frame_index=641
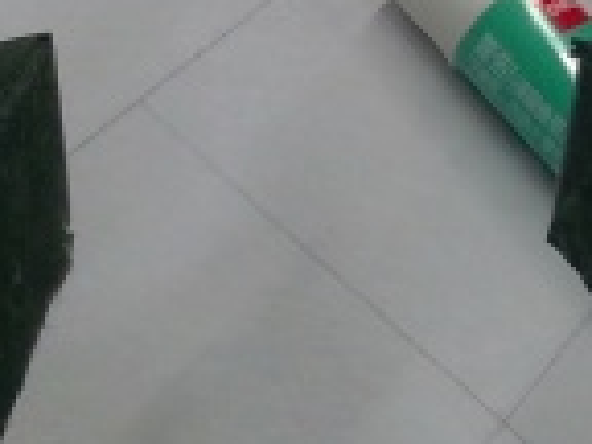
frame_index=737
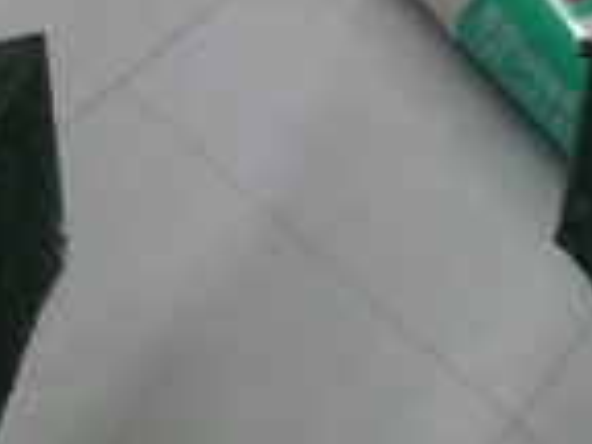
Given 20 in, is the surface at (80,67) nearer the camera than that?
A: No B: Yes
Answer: B: Yes
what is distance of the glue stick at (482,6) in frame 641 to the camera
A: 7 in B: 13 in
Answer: A: 7 in
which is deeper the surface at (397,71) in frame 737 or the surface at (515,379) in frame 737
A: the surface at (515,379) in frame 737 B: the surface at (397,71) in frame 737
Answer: B: the surface at (397,71) in frame 737
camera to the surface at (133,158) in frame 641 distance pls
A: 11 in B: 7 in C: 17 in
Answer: B: 7 in
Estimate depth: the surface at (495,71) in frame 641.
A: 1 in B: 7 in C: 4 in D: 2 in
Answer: B: 7 in
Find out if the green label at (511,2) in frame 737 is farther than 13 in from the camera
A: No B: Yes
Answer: A: No
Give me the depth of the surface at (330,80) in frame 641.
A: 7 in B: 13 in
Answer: A: 7 in
